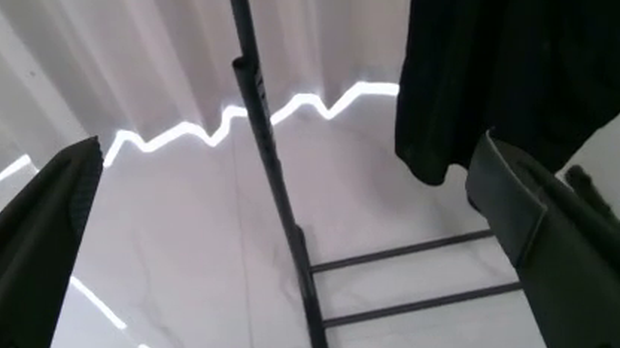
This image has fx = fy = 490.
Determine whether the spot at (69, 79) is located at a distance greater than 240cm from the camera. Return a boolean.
false
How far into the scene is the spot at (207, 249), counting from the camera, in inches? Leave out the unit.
51.0
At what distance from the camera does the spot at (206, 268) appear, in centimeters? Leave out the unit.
126.5
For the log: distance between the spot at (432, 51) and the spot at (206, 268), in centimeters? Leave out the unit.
80.9
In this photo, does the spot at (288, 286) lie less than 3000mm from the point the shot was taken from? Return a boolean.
true
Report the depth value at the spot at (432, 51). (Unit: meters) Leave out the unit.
0.763
